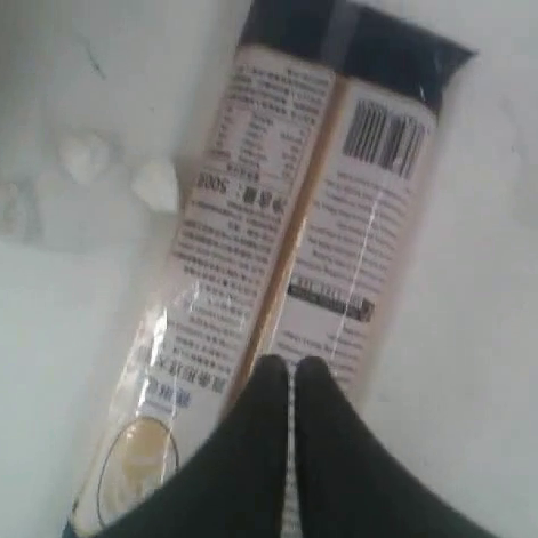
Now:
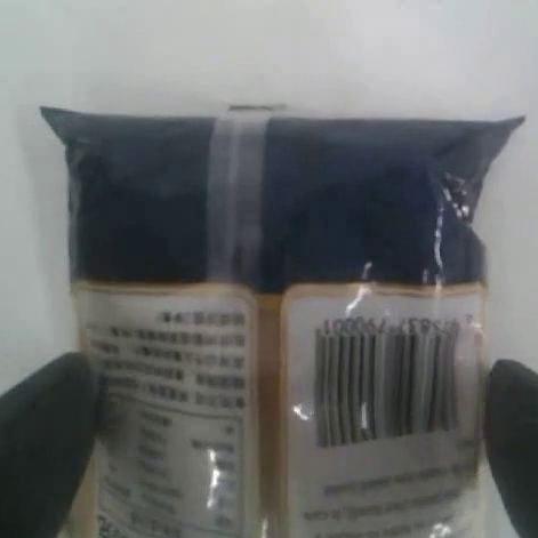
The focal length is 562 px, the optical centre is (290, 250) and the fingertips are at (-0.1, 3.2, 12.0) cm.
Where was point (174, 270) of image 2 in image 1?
[300, 48]
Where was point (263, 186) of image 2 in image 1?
[356, 27]
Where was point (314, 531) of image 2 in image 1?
[327, 191]
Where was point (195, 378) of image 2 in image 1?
[293, 104]
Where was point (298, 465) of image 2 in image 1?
[330, 159]
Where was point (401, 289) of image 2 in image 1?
[405, 98]
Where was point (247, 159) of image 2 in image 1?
[351, 13]
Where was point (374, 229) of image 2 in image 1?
[401, 65]
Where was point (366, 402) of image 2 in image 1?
[372, 144]
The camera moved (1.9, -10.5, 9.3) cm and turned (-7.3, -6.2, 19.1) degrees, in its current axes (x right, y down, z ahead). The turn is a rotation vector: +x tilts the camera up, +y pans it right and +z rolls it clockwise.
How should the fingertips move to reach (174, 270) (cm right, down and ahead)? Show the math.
In image 1: (300, 48)
Lens distortion: small
Corrected for the turn = (300, 48) rotated by (7.3, 6.2, -19.1) degrees = (279, -38)
Disparity in y = -38 - 270 = -308 px
Pixels from centre = -38 - 250 = -288 px
Depth = (focal length * move down - pixels from centre * move ahead) / disparity = (562 * (-10.5) - (-288) * 9.3) / (-308) = (-5901 - (-2678.4)) / (-308) = -3222.6 / (-308) = 10.5 cm
Right of the camera = (x - centre x) * depth / focal length = (174 - 290) * 10.5 / 562 = -2.2 cm
Down from the camera = (y - centre y) * depth / focal length = (270 - 250) * 10.5 / 562 = 0.4 cm
From the fingertips = (right, down, depth) - fingertips = (-2.2, 0.4, 10.5) - (-0.1, 3.2, 12.0) = (-2.1, -2.8, -1.5) cm
Would the fingertips close on that exact spot? no
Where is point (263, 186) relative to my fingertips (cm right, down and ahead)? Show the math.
In image 1: (356, 27)
Lens distortion: small
Corrected for the turn = (356, 27) rotated by (7.3, 6.2, -19.1) degrees = (328, -84)
Disparity in y = -84 - 186 = -270 px
Pixels from centre = -84 - 250 = -334 px
Depth = (focal length * move down - pixels from centre * move ahead) / disparity = (562 * (-10.5) - (-334) * 9.3) / (-270) = (-5901 - (-3106.2)) / (-270) = -2794.8 / (-270) = 10.4 cm
Right of the camera = (x - centre x) * depth / focal length = (263 - 290) * 10.4 / 562 = -0.5 cm
Down from the camera = (y - centre y) * depth / focal length = (186 - 250) * 10.4 / 562 = -1.2 cm
From the fingertips = (right, down, depth) - fingertips = (-0.5, -1.2, 10.4) - (-0.1, 3.2, 12.0) = (-0.4, -4.4, -1.6) cm
Would the fingertips close on that exact spot? no
